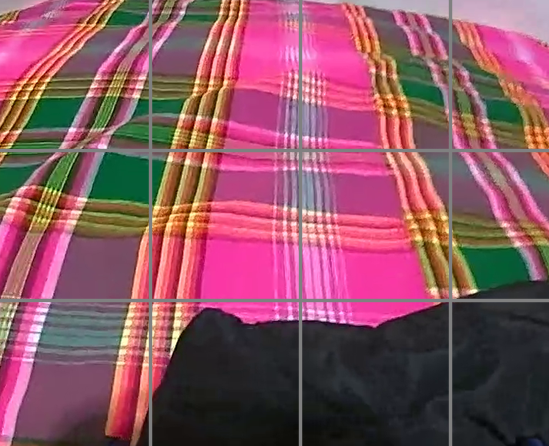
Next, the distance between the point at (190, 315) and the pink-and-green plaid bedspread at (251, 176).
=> ~4.0 inches.
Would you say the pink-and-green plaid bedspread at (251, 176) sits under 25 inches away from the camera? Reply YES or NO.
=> YES.
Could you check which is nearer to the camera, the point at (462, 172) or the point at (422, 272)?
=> The point at (422, 272).
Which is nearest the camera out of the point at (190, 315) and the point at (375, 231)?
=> The point at (190, 315).
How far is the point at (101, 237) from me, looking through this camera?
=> ~8.5 inches.
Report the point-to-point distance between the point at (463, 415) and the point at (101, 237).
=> ~6.8 inches.
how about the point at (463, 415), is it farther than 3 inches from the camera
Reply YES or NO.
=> YES.
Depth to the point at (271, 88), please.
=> ~13.1 inches.
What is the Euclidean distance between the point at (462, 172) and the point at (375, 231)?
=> ~3.9 inches.
